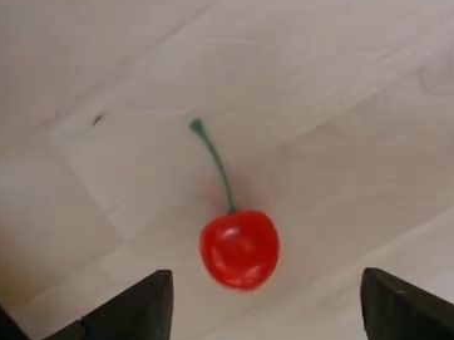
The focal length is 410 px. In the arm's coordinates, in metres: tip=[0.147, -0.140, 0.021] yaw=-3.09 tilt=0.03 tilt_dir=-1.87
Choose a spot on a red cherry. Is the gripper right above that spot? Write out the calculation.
Red cherry: at (238, 241)
Spot straight below the gripper: (251, 257)
Offset right in the picture ≈ -0.004 m
Offset up in the picture ≈ 0.005 m
Picture right, in the arm's axes = (cos(yaw), sin(yaw)) = (cos(-3.09), sin(-3.09)) = (-0.999, -0.052)
Picture up, in the arm's axes = (-sin(yaw), cos(yaw)) = (0.052, -0.999)
Move = offset right × picture right + offset up × picture up = -0.004 × (-0.999, -0.052) + 0.005 × (0.052, -0.999) = (0.004, -0.005) m
Goal = tip + move = (0.147, -0.140) + (0.004, -0.005) = (0.151, -0.145) m
Distance to move = √(0.004² + (-0.005)²) = 0.006 m
Lined up (within 0.02 m)? 0.006 < 0.02, so yes
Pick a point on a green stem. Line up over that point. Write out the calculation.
Green stem: at (197, 127)
Spot straight below the gripper: (251, 257)
Offset right in the picture ≈ -0.016 m
Offset up in the picture ≈ 0.039 m
Picture right, in the arm's axes = (cos(yaw), sin(yaw)) = (cos(-3.09), sin(-3.09)) = (-0.999, -0.052)
Picture up, in the arm's axes = (-sin(yaw), cos(yaw)) = (0.052, -0.999)
Move = offset right × picture right + offset up × picture up = -0.016 × (-0.999, -0.052) + 0.039 × (0.052, -0.999) = (0.018, -0.038) m
Goal = tip + move = (0.147, -0.140) + (0.018, -0.038) = (0.165, -0.178) m
Distance to move = √(0.018² + (-0.038)²) = 0.042 m
Lined up to begin with (within 0.02 m)? 0.042 ≥ 0.02, so no
